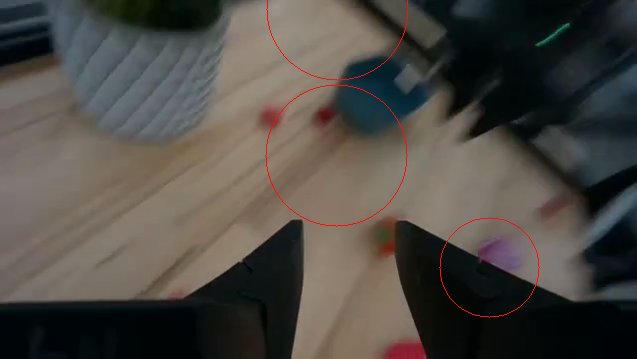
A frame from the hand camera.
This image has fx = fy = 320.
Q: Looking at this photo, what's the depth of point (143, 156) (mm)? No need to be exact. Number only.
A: 310
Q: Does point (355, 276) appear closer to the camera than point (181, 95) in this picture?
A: no
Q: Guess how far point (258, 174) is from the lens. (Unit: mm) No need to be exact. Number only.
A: 358
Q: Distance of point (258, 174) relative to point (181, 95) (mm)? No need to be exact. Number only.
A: 112
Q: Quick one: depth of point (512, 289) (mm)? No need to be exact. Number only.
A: 62
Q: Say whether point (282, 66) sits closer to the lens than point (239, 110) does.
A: no
